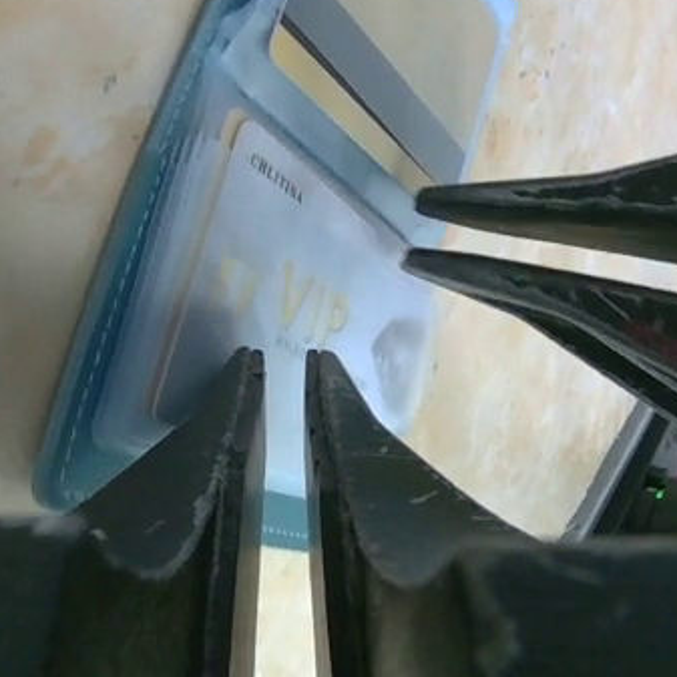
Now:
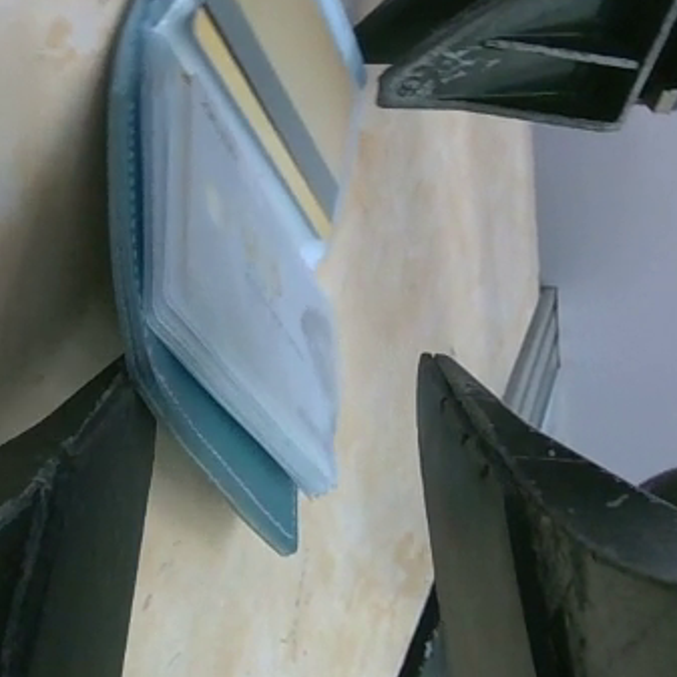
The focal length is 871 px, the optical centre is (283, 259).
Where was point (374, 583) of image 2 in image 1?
hidden
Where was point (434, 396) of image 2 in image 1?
on the gripper
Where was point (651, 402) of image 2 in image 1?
out of view
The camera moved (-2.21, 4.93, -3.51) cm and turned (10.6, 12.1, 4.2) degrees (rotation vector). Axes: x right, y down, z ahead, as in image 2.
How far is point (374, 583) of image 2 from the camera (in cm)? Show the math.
Same point in image 1: hidden, so can't triangulate
Depth ≈ 31.8 cm
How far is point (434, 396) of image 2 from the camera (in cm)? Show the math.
Same point in image 1: it moves with the camera, so can't triangulate
Depth ≈ 12.7 cm
